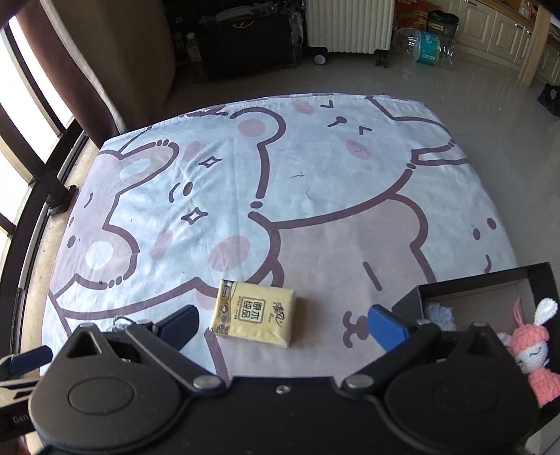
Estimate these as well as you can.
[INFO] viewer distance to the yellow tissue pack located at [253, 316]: 23.0 cm.
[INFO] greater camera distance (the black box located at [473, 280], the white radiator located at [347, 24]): The white radiator.
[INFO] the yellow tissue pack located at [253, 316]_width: 7.3 cm.
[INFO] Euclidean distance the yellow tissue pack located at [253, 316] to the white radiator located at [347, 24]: 107.0 cm.
